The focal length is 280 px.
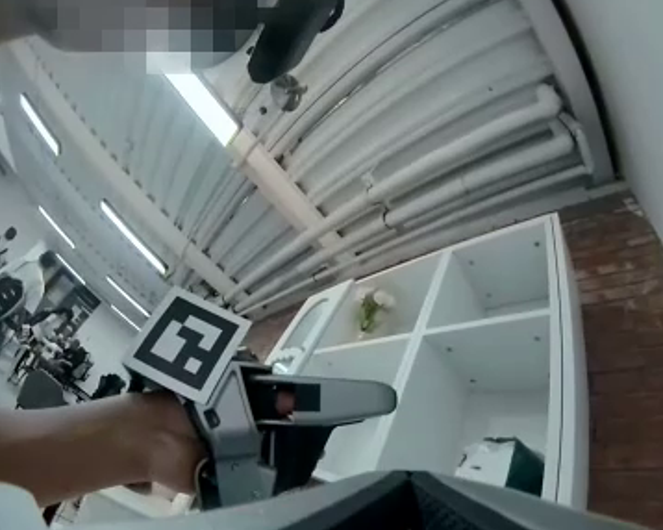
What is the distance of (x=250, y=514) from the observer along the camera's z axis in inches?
2.44

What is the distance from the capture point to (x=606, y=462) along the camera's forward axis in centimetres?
27.6

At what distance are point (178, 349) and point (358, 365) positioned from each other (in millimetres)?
658

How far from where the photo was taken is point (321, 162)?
207.9 centimetres

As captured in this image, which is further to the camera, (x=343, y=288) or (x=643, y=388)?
(x=343, y=288)

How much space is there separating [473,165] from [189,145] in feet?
8.197

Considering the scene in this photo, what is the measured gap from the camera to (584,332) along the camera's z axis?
530 mm

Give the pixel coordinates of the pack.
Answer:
(502, 462)

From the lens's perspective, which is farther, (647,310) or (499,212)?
(499,212)

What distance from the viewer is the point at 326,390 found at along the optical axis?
0.602 ft

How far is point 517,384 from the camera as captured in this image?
47.9 centimetres

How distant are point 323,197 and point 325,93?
0.762m

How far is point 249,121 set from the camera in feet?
6.975

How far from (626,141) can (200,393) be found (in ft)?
4.546

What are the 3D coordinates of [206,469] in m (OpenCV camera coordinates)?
(-0.089, 0.124, 0.152)

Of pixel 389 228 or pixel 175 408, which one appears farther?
pixel 389 228

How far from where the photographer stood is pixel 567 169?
3.011 feet

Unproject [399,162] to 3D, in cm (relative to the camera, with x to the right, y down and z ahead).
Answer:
(40.5, -67.0, 176.6)
